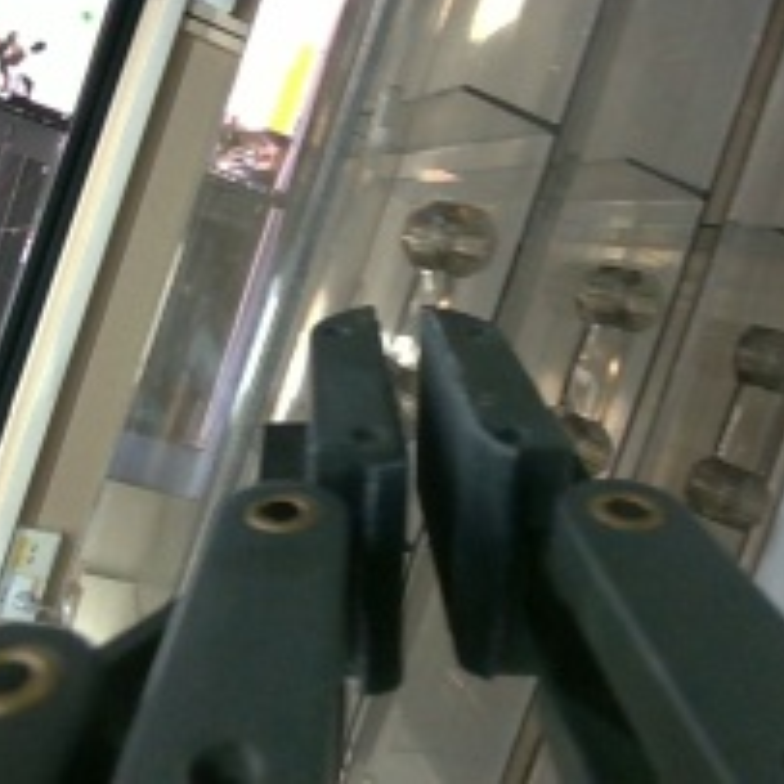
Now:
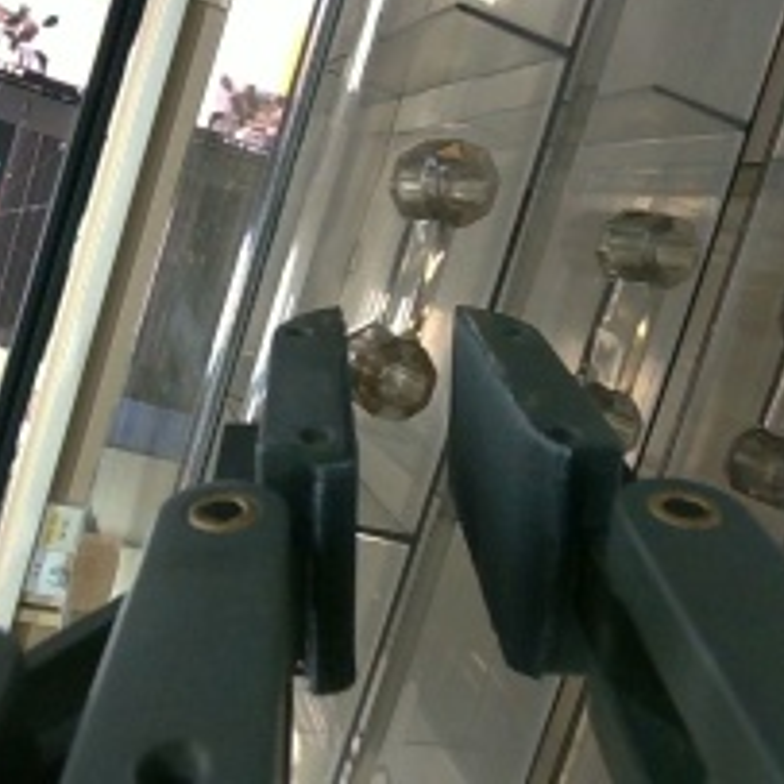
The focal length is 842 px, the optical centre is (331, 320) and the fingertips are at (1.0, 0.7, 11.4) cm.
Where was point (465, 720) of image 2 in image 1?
[442, 727]
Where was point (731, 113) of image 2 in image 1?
[694, 184]
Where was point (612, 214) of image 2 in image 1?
[590, 265]
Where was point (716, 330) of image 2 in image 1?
[677, 370]
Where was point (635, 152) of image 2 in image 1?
[611, 209]
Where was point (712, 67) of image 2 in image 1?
[677, 141]
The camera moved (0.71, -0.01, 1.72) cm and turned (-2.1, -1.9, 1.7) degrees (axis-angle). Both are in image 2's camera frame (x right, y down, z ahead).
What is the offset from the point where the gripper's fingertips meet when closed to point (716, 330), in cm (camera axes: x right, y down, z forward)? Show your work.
In image 1: (677, 370)
Lens distortion: small
Corrected for the turn = (677, 370) rotated by (2.1, 1.9, -1.7) degrees = (711, 329)
Disparity in x = 711 - 716 = -5 px, too small to triangulate
Depth ≈ 11.7 cm
Right of the camera = (x - centre x) · depth / focal length = (716 - 331) · 11.7 / 842 = 5.3 cm
Down from the camera = (y - centre y) · depth / focal length = (330 - 320) · 11.7 / 842 = 0.1 cm
From the fingertips = (right, down, depth) - fingertips = (5.3, 0.1, 11.7) - (1.0, 0.7, 11.4) = (4.3, -0.6, 0.3) cm
Is that point where the fingertips would close? maybe
